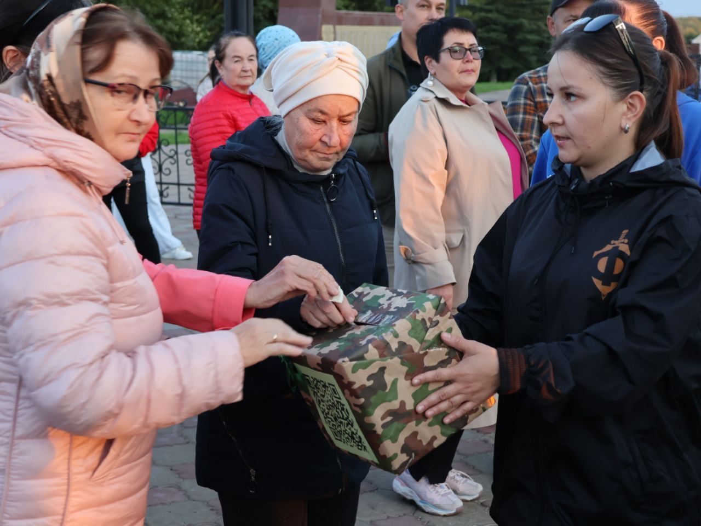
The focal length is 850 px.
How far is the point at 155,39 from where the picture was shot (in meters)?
2.03

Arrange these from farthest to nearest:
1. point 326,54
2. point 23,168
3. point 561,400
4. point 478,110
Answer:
1. point 478,110
2. point 326,54
3. point 561,400
4. point 23,168

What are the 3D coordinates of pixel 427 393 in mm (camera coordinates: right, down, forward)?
(202, 338, 2215)

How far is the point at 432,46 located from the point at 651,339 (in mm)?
2876

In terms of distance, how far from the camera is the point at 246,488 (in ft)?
9.08

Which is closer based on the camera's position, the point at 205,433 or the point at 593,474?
the point at 593,474

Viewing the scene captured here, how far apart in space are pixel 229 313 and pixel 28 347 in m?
0.85

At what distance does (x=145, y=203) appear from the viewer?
676 centimetres

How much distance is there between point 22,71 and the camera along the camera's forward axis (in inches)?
79.1

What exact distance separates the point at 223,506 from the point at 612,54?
1873 millimetres

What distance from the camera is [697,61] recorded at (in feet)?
12.7

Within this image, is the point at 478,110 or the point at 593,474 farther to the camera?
the point at 478,110

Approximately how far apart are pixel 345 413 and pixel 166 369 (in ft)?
1.75

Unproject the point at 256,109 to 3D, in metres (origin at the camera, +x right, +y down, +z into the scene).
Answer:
(-0.70, -1.15, 6.39)

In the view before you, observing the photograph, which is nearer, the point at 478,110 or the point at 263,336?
the point at 263,336

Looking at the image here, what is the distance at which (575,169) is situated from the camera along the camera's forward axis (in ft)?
8.05

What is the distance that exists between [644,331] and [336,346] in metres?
0.77

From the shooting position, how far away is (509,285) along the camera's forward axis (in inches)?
97.7

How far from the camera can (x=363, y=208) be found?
3.00 m

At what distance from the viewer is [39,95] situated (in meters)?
1.93

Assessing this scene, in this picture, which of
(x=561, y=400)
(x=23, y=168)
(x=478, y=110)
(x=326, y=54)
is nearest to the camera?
(x=23, y=168)

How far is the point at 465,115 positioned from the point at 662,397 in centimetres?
258

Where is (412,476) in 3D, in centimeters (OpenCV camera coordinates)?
(31, 109, 434)
